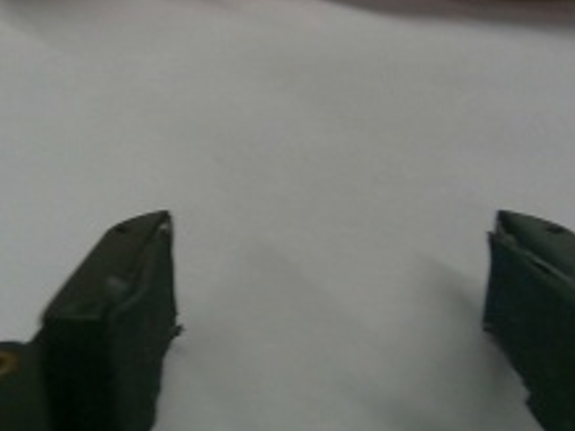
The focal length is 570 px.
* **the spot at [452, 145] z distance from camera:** 14.9 centimetres.
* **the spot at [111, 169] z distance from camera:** 14.7 centimetres.
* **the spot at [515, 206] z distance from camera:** 14.0 centimetres.
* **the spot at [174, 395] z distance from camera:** 11.8 centimetres.
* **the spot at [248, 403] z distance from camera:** 11.8 centimetres.
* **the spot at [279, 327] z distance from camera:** 12.6 centimetres.
